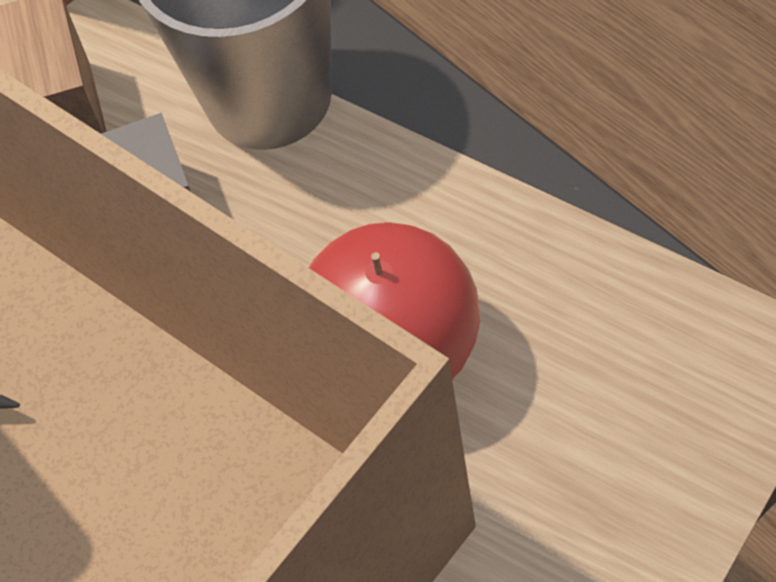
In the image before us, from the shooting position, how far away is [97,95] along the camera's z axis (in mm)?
675

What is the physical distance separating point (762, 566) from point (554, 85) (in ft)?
1.497

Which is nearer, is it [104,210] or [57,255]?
[104,210]

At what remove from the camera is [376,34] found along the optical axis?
679 millimetres

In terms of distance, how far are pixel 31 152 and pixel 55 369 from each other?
3.60 inches

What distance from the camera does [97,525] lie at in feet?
1.931

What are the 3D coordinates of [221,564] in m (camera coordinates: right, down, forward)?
(-0.053, 0.088, 0.578)

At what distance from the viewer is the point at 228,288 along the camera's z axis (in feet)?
1.750

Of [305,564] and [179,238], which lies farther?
[179,238]

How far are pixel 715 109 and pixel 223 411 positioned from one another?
0.978 meters

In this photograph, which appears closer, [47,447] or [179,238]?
[179,238]

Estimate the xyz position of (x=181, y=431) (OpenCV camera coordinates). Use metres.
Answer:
(-0.069, 0.047, 0.602)

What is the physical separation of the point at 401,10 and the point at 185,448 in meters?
1.038

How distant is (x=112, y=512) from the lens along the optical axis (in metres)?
0.590

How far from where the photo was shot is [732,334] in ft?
1.975

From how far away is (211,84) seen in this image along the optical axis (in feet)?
2.019

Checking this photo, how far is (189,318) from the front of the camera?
0.588m

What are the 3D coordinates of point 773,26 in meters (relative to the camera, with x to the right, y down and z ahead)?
(0.330, -0.226, 1.539)

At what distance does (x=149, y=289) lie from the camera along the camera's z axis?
0.592 meters

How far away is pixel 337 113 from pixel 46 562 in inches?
7.68

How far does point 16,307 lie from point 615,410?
0.212 m

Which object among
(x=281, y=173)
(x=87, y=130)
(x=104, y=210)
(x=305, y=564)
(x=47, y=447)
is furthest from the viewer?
(x=281, y=173)

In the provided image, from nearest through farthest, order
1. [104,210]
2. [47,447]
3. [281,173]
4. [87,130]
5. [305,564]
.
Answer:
[305,564], [87,130], [104,210], [47,447], [281,173]
